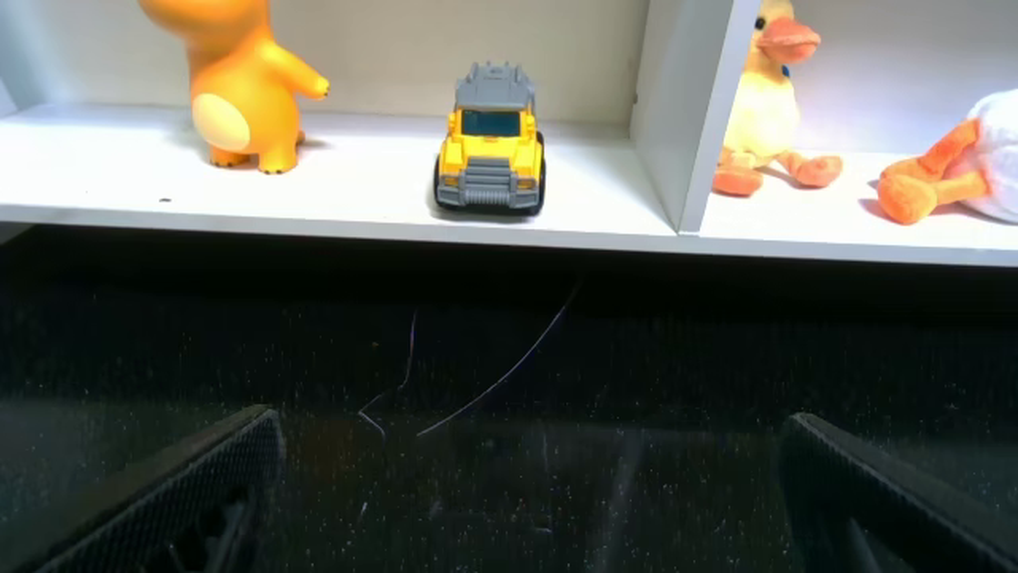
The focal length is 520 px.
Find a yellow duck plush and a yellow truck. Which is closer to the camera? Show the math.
Yellow duck plush: pixel (765, 110), depth ≈ 33.9 cm
Yellow truck: pixel (489, 166), depth ≈ 27.1 cm
Compare the depths: 27.1 < 33.9
Closer to the camera: yellow truck
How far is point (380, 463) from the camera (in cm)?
26.9
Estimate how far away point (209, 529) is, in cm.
8.4
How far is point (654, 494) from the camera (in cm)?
25.9
